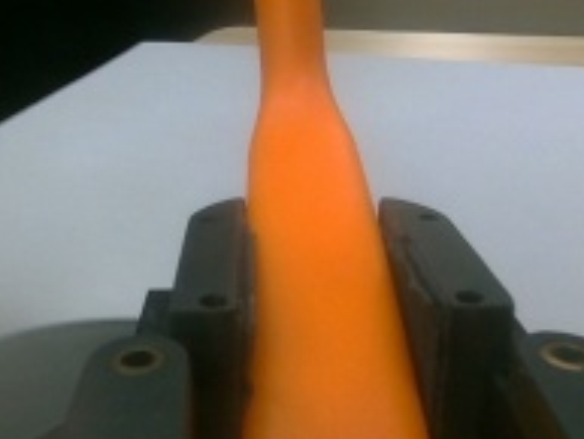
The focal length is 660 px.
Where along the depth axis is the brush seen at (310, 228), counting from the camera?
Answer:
9.7cm, roughly.
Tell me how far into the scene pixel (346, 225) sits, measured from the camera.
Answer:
It's 9.8cm away.
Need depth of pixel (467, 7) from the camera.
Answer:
I'd say 147.3cm.
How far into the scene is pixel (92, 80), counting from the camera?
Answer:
Roughly 51.6cm from the viewpoint.
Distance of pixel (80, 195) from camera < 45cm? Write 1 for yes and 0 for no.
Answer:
1
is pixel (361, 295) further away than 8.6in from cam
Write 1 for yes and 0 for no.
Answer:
0
